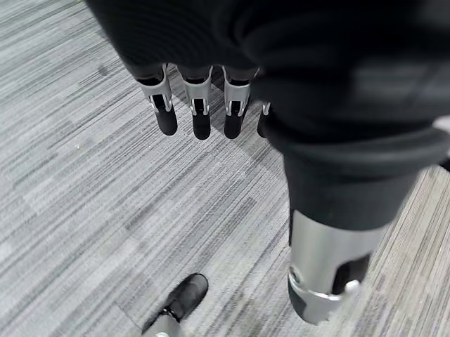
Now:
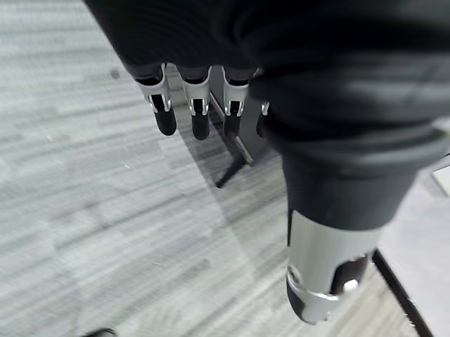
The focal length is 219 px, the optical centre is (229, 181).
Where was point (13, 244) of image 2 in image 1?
[94, 237]
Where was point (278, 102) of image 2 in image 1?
on the gripper
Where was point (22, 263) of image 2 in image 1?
[108, 248]
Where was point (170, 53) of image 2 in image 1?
on the gripper
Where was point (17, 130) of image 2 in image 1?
[50, 150]
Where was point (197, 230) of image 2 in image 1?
[232, 177]
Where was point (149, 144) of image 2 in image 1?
hidden
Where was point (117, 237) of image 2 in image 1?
[170, 204]
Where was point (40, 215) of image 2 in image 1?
[103, 209]
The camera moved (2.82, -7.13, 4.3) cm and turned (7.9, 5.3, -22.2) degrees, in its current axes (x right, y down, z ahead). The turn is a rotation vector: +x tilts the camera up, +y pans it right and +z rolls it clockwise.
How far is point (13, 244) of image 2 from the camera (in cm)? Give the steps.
In image 1: (94, 237)
Lens distortion: small
Without the rotation = (94, 237) rotated by (-7.9, -5.3, 22.2) degrees = (41, 209)
Disparity in y = 209 - 244 = -35 px
Pixels from centre = 209 - 181 = 28 px
Depth = (focal length × move down - pixels from centre × move ahead) / disparity = (219 × (-7.13) - 28 × 4.3) / (-35) = (-1561.47 - 120.4) / (-35) = -1681.87 / (-35) = 48.1 cm
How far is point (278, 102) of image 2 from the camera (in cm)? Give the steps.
In image 1: it moves with the camera, so can't triangulate
Depth by eye ≈ 5.1 cm
